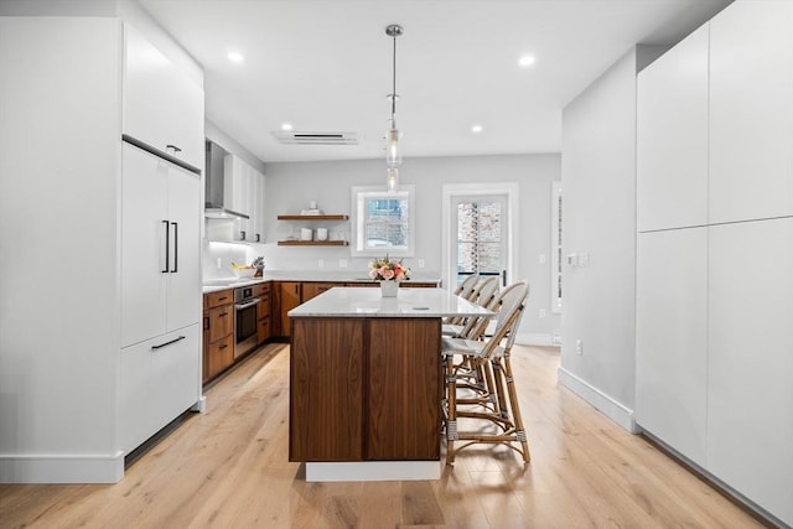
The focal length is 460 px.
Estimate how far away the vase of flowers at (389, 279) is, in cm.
311.9
